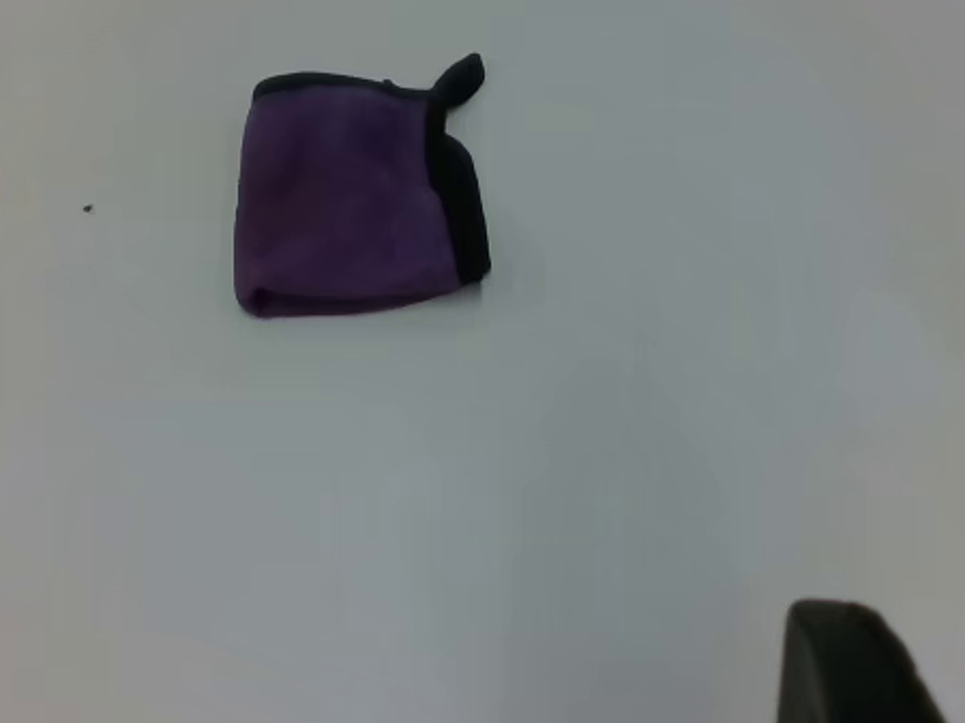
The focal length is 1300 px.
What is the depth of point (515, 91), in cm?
63.5
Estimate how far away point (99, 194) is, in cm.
59.8
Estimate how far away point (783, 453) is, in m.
0.530
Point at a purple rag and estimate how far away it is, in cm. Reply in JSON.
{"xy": [359, 196], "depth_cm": 57.7}
